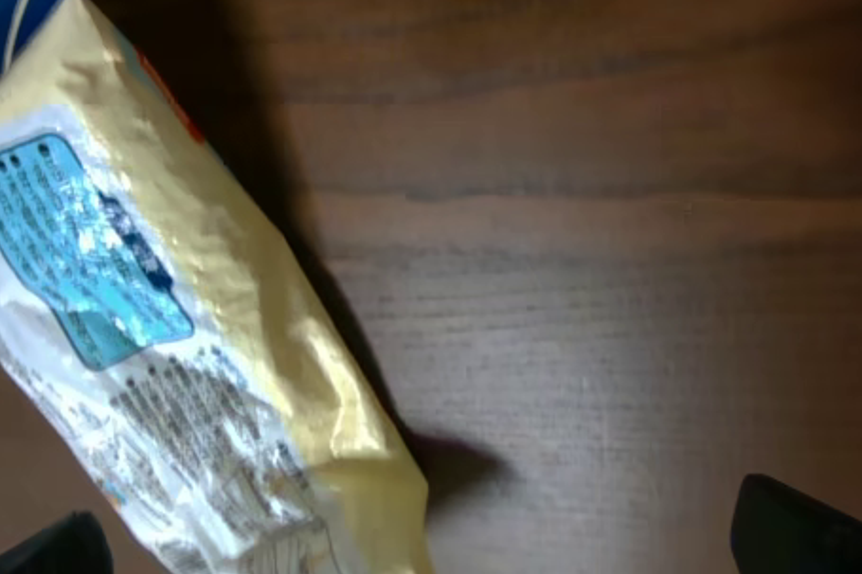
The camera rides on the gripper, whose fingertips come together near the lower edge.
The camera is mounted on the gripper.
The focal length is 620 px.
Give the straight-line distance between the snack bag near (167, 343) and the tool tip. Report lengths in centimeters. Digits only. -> 9.9
